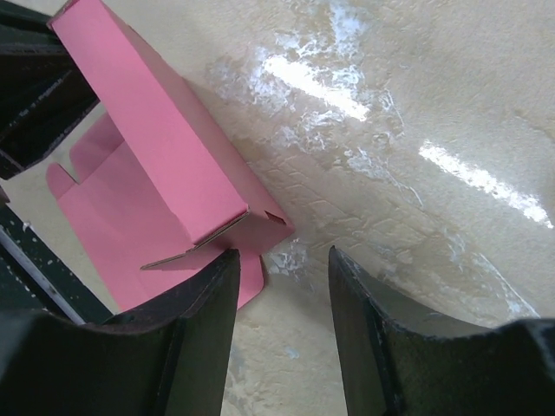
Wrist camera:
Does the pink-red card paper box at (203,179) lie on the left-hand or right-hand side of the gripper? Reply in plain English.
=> Relative to the end effector, the pink-red card paper box at (203,179) falls on the left.
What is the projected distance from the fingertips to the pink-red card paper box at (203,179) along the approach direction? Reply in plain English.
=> Along the gripper's pointing direction, the pink-red card paper box at (203,179) lies ahead of the fingertips by 0.006 m.
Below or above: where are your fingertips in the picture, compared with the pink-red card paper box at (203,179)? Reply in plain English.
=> The fingertips appear below the pink-red card paper box at (203,179) in the picture.
